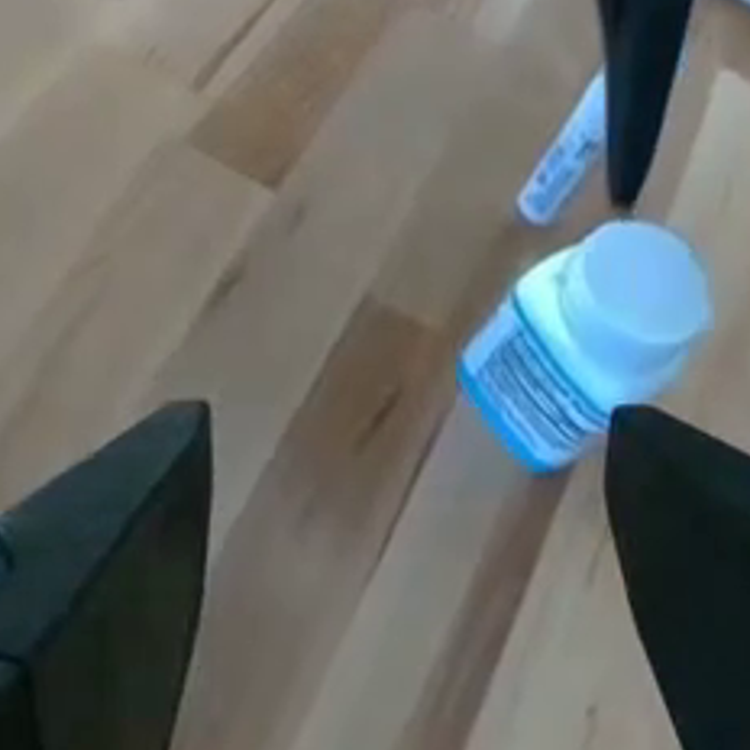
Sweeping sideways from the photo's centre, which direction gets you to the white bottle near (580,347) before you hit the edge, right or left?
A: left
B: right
B
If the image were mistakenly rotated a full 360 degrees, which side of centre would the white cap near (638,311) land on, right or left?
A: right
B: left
A
